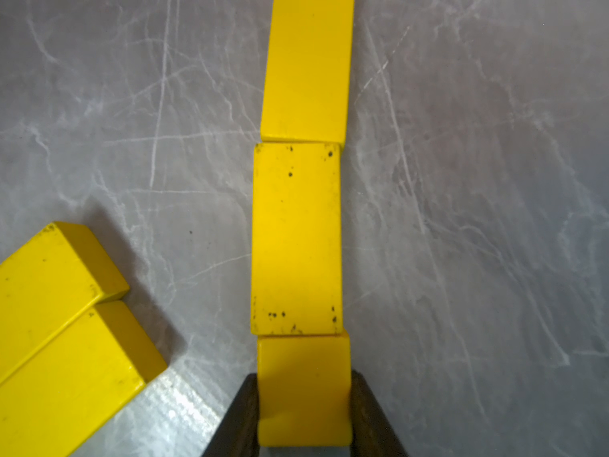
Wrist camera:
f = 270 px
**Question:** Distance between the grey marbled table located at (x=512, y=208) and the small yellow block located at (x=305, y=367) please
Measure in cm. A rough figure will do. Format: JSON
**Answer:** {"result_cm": 10}

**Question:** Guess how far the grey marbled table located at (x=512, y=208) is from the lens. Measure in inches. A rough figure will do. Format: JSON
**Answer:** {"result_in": 4}

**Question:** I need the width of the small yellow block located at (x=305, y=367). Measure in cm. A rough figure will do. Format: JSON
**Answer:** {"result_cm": 3}

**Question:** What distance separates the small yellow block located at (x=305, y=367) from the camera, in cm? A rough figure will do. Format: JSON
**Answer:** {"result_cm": 9}

